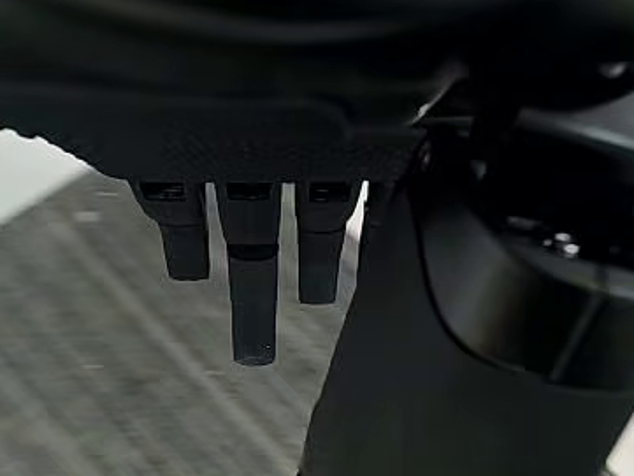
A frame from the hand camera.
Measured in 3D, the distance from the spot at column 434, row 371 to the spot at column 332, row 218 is 7 centimetres.
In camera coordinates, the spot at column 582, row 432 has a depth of 6 centimetres.
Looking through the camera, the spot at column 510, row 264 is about 5 centimetres away.
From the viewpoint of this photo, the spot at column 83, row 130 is 7 centimetres away.
